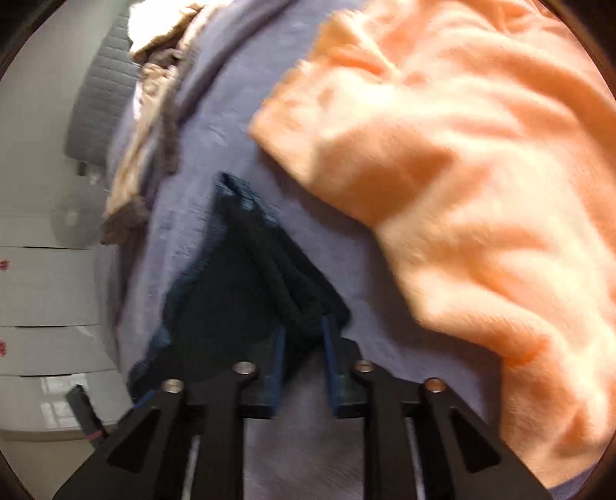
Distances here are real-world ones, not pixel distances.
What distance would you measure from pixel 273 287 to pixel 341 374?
0.07 metres

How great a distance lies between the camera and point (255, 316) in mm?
146

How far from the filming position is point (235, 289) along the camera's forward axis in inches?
6.28

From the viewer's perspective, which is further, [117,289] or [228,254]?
[117,289]

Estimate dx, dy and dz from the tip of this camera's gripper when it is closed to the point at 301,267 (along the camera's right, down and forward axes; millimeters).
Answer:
(-2, -33, 8)

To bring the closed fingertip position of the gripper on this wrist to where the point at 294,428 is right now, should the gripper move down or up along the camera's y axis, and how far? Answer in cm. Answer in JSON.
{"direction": "down", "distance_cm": 7.7}

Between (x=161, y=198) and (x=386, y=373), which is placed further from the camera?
(x=161, y=198)

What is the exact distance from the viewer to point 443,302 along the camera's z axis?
0.263 feet

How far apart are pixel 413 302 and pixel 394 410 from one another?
4.7 cm

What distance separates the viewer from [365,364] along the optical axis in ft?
0.25

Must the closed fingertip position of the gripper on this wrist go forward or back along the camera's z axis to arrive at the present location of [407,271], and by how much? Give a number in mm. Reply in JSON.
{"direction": "back", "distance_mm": 35}

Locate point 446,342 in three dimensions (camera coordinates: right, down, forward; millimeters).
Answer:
(67, 38, 92)

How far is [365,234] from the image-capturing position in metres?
0.12

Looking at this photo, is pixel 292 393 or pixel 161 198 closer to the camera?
pixel 292 393

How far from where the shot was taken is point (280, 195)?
6.10 inches

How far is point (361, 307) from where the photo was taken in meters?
0.12

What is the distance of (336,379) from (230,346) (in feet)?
0.34

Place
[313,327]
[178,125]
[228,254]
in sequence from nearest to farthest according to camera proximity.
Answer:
[313,327] → [228,254] → [178,125]

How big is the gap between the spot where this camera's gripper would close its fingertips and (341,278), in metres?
0.03

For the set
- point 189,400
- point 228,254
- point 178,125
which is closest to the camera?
point 189,400

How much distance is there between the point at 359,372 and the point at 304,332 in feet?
0.17

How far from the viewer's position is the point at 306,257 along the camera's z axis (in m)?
0.14

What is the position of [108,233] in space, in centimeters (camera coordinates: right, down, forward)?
(-35.1, -5.1, 31.7)

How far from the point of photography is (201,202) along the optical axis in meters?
0.21

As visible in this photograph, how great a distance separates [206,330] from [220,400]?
0.12 metres

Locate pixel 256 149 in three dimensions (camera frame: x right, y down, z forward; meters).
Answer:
(-0.036, -0.087, 0.167)

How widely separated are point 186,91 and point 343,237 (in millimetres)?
279
